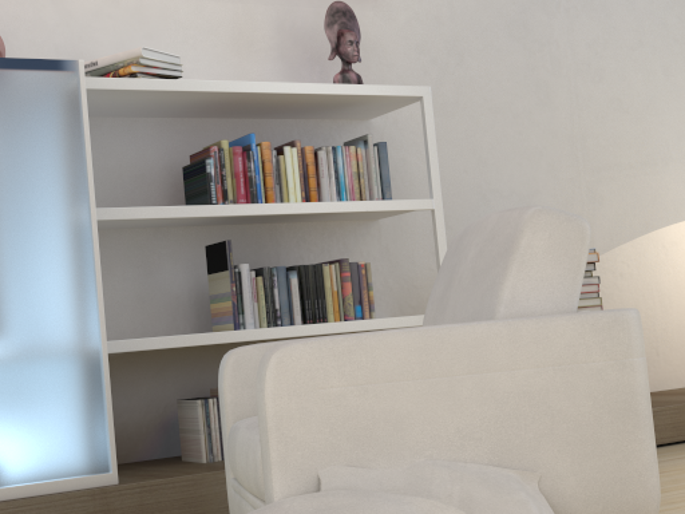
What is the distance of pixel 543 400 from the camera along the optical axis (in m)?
2.67

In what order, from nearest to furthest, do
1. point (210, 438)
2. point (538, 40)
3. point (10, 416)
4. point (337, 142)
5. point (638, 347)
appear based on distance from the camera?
point (638, 347)
point (10, 416)
point (210, 438)
point (337, 142)
point (538, 40)

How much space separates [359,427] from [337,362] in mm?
149

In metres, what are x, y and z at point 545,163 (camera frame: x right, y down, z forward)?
(0.97, -0.45, 5.81)

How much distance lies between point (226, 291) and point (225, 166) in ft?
1.53

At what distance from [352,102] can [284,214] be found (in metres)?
0.64

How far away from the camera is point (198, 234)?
4780mm

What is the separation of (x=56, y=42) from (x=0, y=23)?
23 cm

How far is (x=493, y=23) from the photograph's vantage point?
5726 millimetres

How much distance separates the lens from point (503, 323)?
8.74ft

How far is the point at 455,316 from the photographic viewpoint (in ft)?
10.1

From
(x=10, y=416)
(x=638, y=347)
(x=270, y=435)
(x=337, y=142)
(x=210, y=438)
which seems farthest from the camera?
(x=337, y=142)

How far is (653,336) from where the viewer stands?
606 centimetres

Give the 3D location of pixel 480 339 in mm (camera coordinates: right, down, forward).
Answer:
(303, 182, 2647)

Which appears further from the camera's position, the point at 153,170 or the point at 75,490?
the point at 153,170

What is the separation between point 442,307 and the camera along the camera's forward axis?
127 inches

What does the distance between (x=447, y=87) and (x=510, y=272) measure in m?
2.83

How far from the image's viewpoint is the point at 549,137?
19.2 ft

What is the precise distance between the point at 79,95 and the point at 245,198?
0.85 metres

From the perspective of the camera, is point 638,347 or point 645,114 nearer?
point 638,347

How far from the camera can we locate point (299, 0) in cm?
516

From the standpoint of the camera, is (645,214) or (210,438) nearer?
(210,438)

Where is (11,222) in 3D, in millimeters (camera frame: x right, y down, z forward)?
(-1046, -108, 3681)
